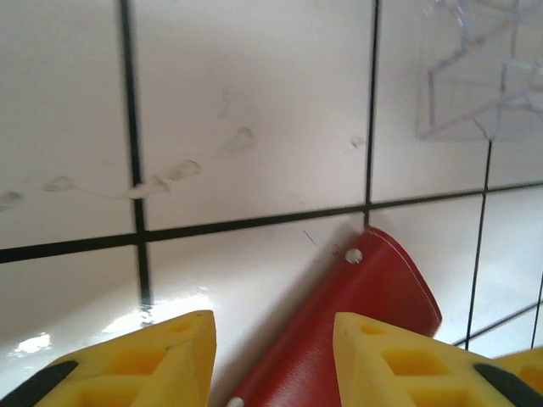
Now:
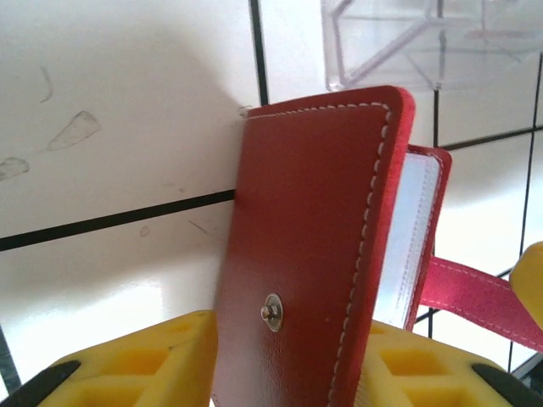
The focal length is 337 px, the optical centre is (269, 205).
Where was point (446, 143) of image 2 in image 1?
[494, 184]
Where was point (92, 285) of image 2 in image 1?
[224, 279]
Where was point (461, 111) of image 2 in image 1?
[507, 160]
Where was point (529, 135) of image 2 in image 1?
out of view
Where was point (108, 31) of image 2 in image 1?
[273, 65]
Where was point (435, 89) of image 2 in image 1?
[490, 140]
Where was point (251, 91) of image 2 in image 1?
[363, 125]
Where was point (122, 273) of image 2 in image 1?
[247, 271]
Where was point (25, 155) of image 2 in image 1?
[198, 159]
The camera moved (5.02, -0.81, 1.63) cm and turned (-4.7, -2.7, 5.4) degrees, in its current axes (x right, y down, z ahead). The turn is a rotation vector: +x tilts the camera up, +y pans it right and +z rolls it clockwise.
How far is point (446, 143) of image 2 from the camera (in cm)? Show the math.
In image 1: (494, 184)
Lens distortion: small
Without the rotation = (494, 184) rotated by (4.7, 2.7, -5.4) degrees = (516, 132)
Disparity in x = 516 - 446 = 70 px
Pixels from centre = 516 - 269 = 247 px
Depth = (focal length * move right - pixels from centre * move ahead) / disparity = (337 * 5.02 - 247 * 1.63) / 70 = (1691.74 - 402.61) / 70 = 1289.13 / 70 = 18.4 cm
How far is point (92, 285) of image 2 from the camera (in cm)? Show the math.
In image 1: (224, 279)
Lens distortion: small
Without the rotation = (224, 279) rotated by (4.7, 2.7, -5.4) degrees = (246, 253)
Disparity in x = 246 - 92 = 154 px
Pixels from centre = 246 - 269 = -23 px
Depth = (focal length * move right - pixels from centre * move ahead) / disparity = (337 * 5.02 - (-23) * 1.63) / 154 = (1691.74 - (-37.49)) / 154 = 1729.23 / 154 = 11.2 cm
